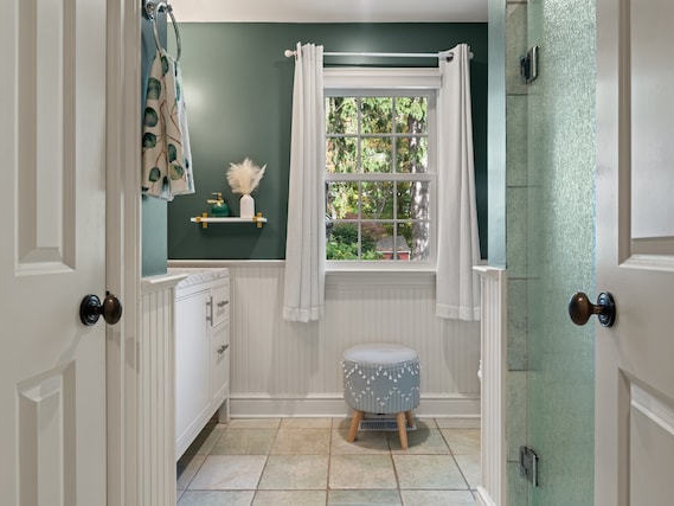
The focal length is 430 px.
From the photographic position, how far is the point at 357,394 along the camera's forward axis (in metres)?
2.38

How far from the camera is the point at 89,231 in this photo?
99 centimetres

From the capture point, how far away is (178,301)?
1.86 meters

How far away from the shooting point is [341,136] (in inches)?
115

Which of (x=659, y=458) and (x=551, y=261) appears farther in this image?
(x=551, y=261)

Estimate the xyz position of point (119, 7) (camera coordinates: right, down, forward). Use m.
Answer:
(-0.56, -0.63, 1.11)

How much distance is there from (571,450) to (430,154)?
2.12 m

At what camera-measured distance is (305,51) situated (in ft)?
8.88

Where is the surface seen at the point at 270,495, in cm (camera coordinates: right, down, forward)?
(-30, 108, 191)

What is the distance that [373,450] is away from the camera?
2.33 metres

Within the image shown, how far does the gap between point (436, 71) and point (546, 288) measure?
1931 millimetres

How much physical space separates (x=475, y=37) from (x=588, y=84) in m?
1.99

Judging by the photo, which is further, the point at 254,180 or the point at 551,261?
the point at 254,180

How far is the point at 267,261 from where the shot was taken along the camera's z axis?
284 cm

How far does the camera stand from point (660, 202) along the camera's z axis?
0.62 metres

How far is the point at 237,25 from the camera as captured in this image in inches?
112

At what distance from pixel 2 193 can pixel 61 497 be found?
62cm

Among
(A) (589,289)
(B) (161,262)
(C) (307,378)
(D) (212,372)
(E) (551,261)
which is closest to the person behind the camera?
(A) (589,289)

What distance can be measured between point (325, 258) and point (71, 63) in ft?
6.58

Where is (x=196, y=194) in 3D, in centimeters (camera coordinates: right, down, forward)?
(-95, -39, 289)

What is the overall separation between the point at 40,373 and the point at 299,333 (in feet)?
6.79

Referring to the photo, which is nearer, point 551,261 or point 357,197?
point 551,261

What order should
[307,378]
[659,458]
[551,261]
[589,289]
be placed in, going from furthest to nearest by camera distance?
[307,378] > [551,261] > [589,289] > [659,458]
